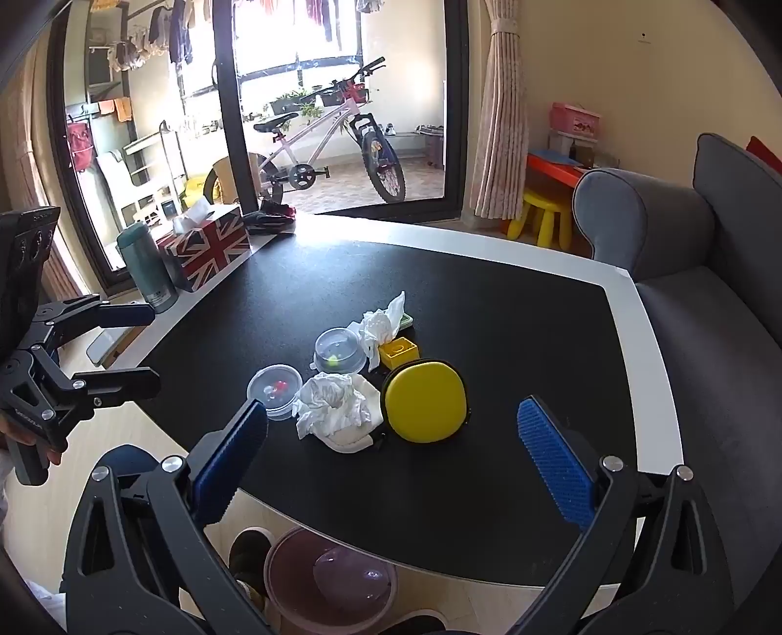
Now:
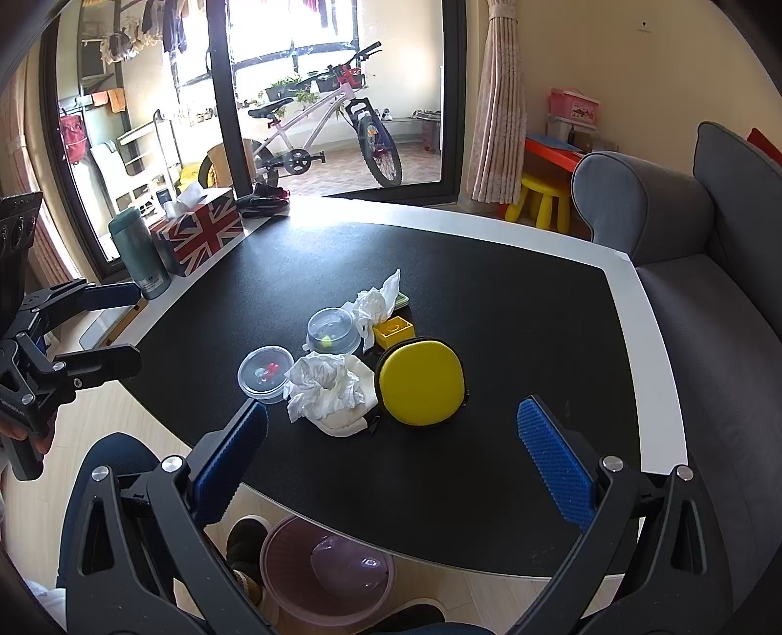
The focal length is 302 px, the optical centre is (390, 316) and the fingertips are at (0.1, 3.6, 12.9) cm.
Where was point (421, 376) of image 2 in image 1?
[425, 396]
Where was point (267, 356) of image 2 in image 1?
[275, 375]
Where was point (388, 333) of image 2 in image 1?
[393, 354]
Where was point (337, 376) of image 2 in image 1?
[345, 396]
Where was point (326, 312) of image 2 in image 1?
[333, 332]
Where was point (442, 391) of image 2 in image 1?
[445, 410]
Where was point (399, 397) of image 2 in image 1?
[404, 415]
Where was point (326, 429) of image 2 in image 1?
[333, 446]
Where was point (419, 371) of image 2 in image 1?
[423, 391]
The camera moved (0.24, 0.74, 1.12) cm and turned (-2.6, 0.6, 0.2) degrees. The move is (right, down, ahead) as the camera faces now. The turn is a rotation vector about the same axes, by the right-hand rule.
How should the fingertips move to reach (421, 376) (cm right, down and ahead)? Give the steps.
Same point in image 1: (425, 396)
Lens distortion: small
Corrected for the turn = (425, 396) rotated by (2.6, -0.6, -0.2) degrees = (422, 381)
Parallax in y = 381 - 376 = 5 px, too small to triangulate
Estimated depth ≈ 23.7 cm
Right of the camera = (x - centre x) · depth / focal length = (421 - 390) · 23.7 / 302 = 2.4 cm
Down from the camera = (y - centre y) · depth / focal length = (376 - 316) · 23.7 / 302 = 4.7 cm
From the fingertips = (right, down, depth) - fingertips = (2.4, 4.7, 23.7) - (0.1, 3.6, 12.9) = (2.3, 1.1, 10.8) cm
Between the fingers? no
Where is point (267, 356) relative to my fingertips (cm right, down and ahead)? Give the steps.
Same point in image 1: (275, 375)
Lens distortion: small
Corrected for the turn = (275, 375) rotated by (2.6, -0.6, -0.2) degrees = (272, 361)
Parallax in x = 272 - 267 = 5 px, too small to triangulate
Estimated depth ≈ 29.4 cm
Right of the camera ≈ -12.8 cm
Down from the camera ≈ 4.2 cm
From the fingertips = (right, down, depth) - fingertips = (-12.8, 4.2, 29.4) - (0.1, 3.6, 12.9) = (-12.9, 0.6, 16.5) cm
Between the fingers? no
